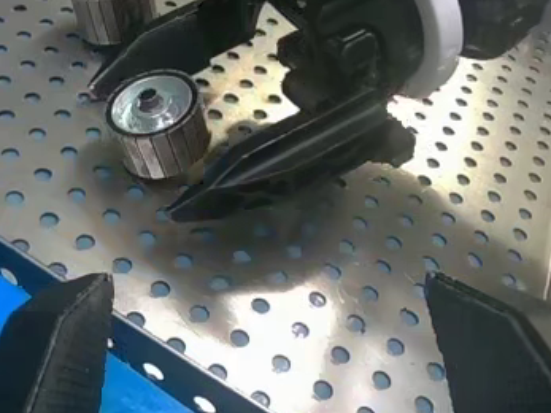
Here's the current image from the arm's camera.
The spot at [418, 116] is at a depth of three hundred twenty-two millimetres.
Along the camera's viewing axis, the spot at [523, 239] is two hundred seventy-eight millimetres out.
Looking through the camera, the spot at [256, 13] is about two hundred sixty-two millimetres away.
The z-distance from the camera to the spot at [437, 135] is three hundred thirteen millimetres.
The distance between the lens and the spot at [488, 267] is two hundred fifty-seven millimetres.
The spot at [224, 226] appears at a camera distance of two hundred twenty-nine millimetres.
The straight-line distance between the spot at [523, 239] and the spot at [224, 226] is one hundred thirty-four millimetres.
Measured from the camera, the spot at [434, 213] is two hundred seventy-one millimetres away.
